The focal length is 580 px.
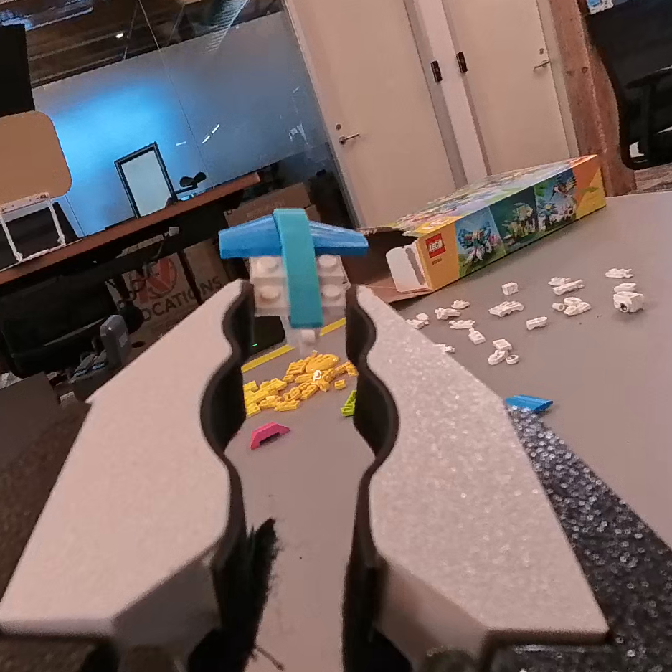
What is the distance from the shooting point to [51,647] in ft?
0.191

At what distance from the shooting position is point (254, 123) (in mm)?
4069

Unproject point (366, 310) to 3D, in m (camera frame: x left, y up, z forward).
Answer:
(-0.006, 0.005, 0.121)

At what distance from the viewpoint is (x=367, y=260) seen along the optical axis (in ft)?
2.351

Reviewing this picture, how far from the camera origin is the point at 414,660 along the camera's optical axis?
0.243 feet

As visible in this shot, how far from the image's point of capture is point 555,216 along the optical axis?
675 millimetres

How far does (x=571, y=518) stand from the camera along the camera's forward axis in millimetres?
78

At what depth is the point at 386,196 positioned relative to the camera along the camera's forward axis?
4.565m

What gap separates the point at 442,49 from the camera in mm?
4491

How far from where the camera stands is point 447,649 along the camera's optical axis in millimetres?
66

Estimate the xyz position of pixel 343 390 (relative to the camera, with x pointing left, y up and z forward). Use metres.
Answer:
(-0.004, -0.043, 0.445)
